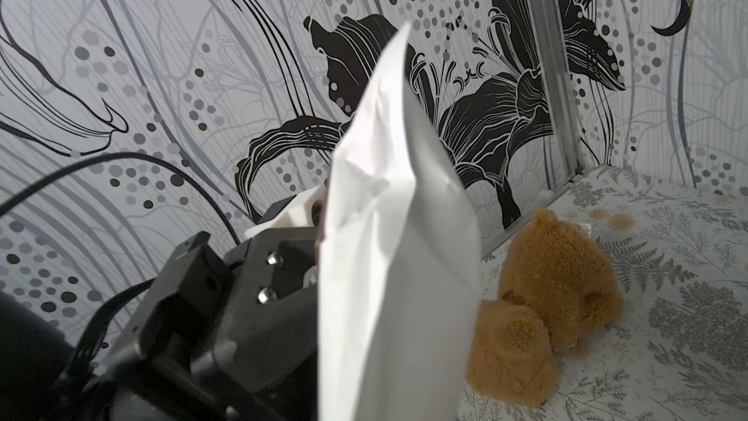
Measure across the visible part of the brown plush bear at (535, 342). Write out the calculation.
Physical size ≈ 20.7 cm
Opposite edges: (509, 400), (584, 237)
Size in pixels = √((584 - 509)² + (400 - 237)²) = 179 px
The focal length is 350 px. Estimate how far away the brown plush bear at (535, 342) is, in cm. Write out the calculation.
Distance = focal length × physical size / size in pixels = 350 × 20.7 / 179 = 40.5 cm
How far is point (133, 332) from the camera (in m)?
0.109
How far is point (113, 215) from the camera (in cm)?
45.8
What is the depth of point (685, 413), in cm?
37.6
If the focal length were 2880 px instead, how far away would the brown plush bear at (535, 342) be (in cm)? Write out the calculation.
Distance = focal length × physical size / size in pixels = 2880 × 20.7 / 179 = 333.1 cm
